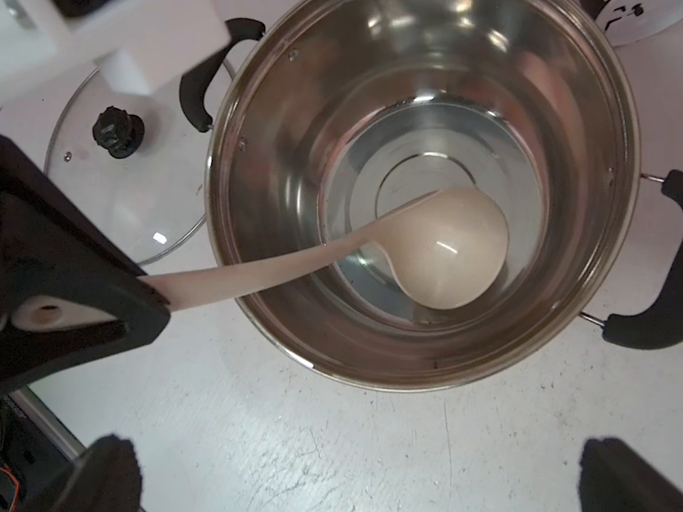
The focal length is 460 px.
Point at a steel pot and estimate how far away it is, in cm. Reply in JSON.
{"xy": [437, 73], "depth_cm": 37.9}
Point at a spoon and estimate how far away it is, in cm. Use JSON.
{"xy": [441, 239], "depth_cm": 33.5}
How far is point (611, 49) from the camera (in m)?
0.256
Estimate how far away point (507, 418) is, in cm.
32.7
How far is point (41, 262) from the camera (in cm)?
12.1
